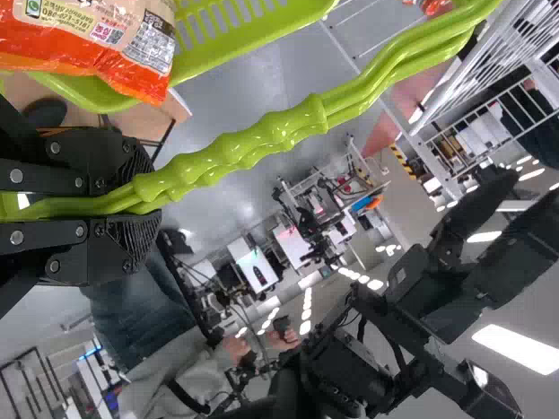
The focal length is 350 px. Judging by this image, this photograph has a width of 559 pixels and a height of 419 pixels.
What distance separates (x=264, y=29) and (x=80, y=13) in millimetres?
166

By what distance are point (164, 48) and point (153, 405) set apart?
1.156 meters

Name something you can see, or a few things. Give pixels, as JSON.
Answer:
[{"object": "orange-red bag", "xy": [83, 39]}, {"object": "green basket handle", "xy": [253, 152]}]

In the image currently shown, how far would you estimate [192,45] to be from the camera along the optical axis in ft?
1.110

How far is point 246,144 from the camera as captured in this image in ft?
0.488

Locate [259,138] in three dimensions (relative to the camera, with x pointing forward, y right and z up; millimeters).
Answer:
(148, -8, 30)

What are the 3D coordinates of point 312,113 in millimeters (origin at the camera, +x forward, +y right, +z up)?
(147, 14, 40)

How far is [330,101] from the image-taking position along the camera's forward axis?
0.148 meters

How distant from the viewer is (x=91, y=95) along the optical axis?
30.2 centimetres

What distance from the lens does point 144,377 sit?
114.2 cm

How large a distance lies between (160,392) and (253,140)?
3.931 ft

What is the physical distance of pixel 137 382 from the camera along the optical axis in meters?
1.138

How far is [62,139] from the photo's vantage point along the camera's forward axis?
0.489ft

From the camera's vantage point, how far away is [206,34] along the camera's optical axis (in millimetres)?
336
